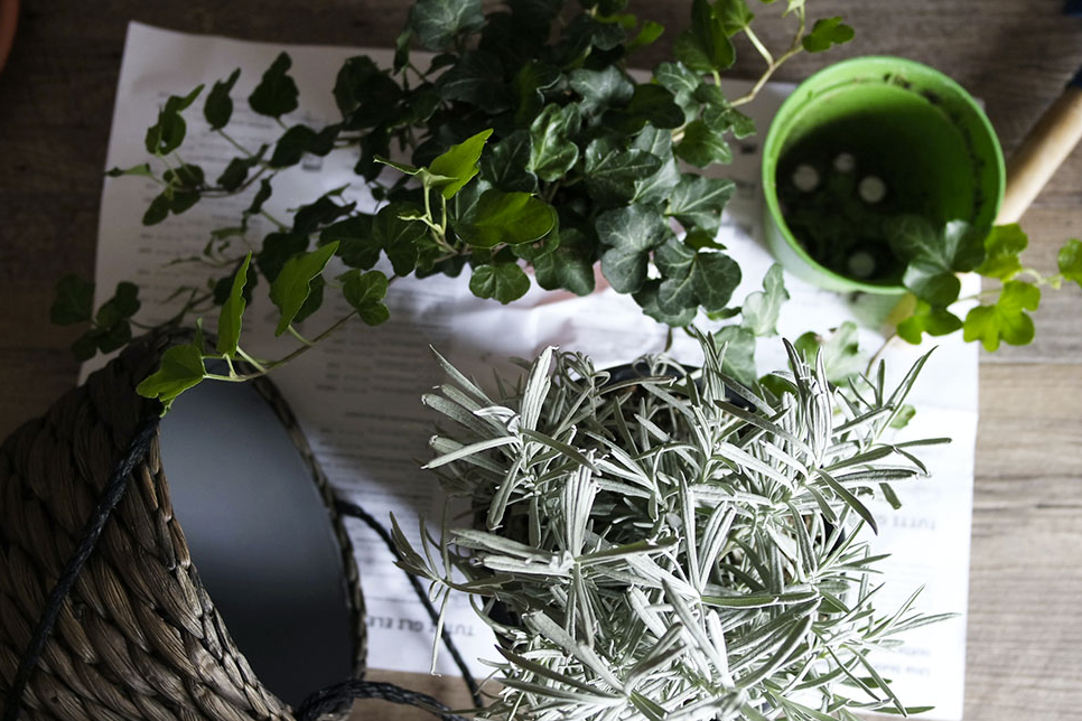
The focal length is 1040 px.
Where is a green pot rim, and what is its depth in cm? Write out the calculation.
Location: (798, 106)
Endpoints: (765, 222), (962, 87)
Apparent size = sqrt((962 - 765)**2 + (222 - 87)**2) = 239 px
True size ~ 11.9 cm
Distance = focal length * true size / apparent size = 1040 * 11.9 / 239 = 51.8 cm
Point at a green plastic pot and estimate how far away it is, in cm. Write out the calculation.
Location: (897, 146)
Endpoints: (763, 178), (991, 129)
Apparent size = sqrt((991 - 763)**2 + (178 - 129)**2) = 233 px
True size ~ 12.1 cm
Distance = focal length * true size / apparent size = 1040 * 12.1 / 233 = 54.0 cm
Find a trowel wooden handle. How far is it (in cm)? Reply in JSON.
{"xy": [1052, 142], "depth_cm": 54.4}
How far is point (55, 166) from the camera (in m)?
0.582
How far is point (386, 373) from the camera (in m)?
0.564
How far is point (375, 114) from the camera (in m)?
0.446
